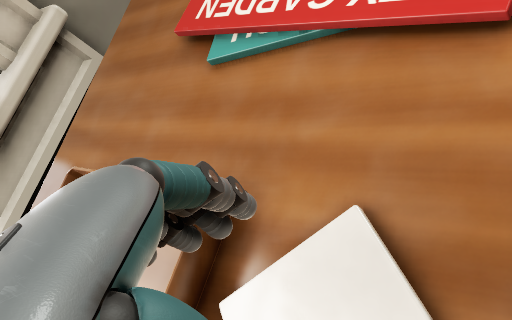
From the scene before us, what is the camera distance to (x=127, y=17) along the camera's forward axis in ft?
1.799

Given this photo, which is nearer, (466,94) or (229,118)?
(466,94)

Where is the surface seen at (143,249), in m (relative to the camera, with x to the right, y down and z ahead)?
(-0.028, 0.022, 0.112)

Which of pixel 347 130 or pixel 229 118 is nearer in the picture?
pixel 347 130

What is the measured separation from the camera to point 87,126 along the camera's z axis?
18.97 inches

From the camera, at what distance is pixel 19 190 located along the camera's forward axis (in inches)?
23.47

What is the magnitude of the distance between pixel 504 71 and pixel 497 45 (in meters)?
0.018

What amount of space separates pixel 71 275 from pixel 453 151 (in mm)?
198

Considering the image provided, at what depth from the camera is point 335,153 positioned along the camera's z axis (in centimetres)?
27.4

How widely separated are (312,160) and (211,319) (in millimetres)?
114

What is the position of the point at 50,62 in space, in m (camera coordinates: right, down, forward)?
(-0.281, -0.133, 0.623)

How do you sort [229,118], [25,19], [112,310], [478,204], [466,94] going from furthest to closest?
1. [25,19]
2. [229,118]
3. [466,94]
4. [478,204]
5. [112,310]

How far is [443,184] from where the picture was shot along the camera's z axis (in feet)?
0.741

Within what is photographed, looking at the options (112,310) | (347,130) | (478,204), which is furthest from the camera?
(347,130)

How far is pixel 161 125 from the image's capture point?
39.9cm

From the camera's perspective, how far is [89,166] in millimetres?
441

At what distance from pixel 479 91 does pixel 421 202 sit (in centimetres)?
6.6

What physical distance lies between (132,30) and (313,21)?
0.922 ft

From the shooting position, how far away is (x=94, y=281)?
92 millimetres

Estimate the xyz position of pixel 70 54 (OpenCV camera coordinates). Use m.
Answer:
(-0.261, -0.148, 0.641)

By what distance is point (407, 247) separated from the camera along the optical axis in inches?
8.75

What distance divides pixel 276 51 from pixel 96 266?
0.281 metres

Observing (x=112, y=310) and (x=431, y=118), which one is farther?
(x=431, y=118)
